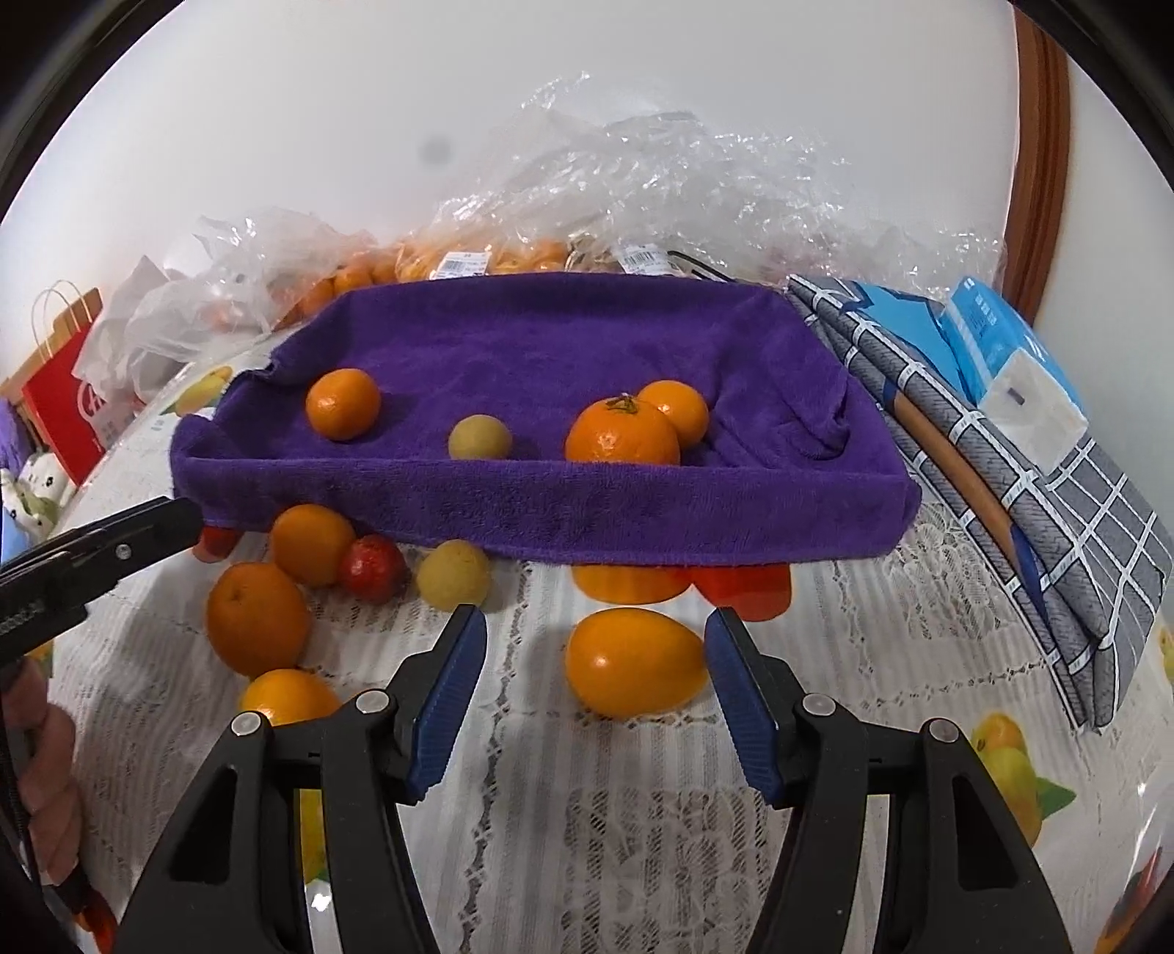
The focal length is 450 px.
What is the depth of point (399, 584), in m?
0.148
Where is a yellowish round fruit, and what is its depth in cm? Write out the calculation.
Pixel: (479, 438)
Edge pixels: (448, 437), (513, 437)
Apparent size = 513 − 448 = 65 px
Actual size ≈ 2.7 cm
Depth = focal length × actual size / apparent size = 450 × 2.7 / 65 = 18.7 cm
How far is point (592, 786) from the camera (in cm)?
11.0
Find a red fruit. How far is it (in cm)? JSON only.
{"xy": [372, 567], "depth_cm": 14.1}
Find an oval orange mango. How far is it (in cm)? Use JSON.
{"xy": [634, 660], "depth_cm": 10.4}
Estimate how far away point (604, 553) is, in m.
0.160
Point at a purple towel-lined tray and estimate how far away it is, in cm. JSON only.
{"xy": [557, 505], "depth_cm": 14.9}
